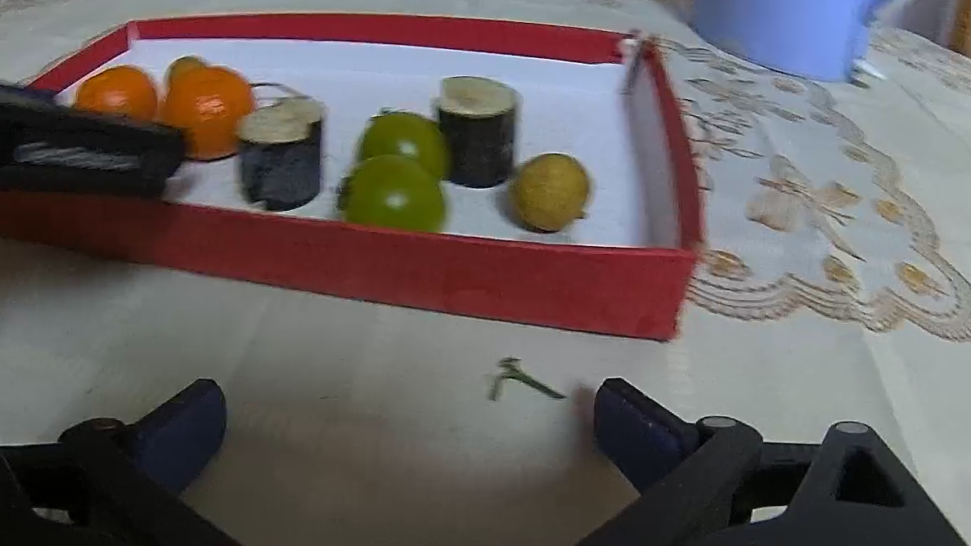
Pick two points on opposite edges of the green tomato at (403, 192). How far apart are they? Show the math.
Real size: about 3.2 cm
Edges: (345, 185), (442, 197)
Apparent size = sqrt((442 - 345)^2 + (197 - 185)^2) = 98 px
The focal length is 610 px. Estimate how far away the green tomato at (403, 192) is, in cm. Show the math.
Depth = focal length * real size / apparent size = 610 * 3.2 / 98 = 19.9 cm
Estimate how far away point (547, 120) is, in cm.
29.4
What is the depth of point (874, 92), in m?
0.365
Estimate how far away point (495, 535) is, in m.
0.131
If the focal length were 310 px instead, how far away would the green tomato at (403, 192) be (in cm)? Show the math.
Depth = focal length * real size / apparent size = 310 * 3.2 / 98 = 10.1 cm
